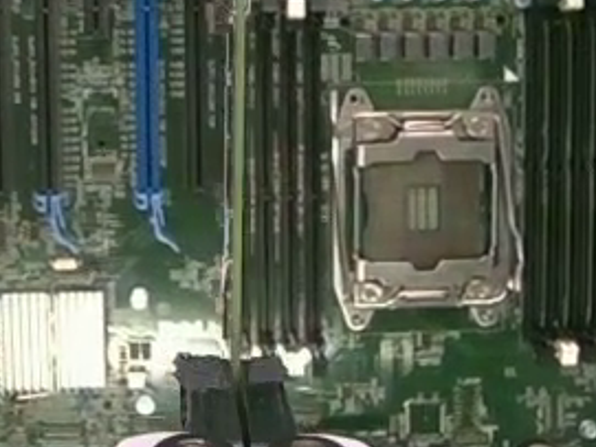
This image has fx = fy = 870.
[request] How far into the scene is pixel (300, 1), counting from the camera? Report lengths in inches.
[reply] around 13.3 in
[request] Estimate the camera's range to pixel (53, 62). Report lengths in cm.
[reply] around 34.6 cm
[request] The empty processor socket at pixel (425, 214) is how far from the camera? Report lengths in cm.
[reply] around 37.8 cm
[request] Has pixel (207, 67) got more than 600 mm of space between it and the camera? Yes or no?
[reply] no
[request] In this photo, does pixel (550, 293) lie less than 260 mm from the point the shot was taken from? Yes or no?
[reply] no
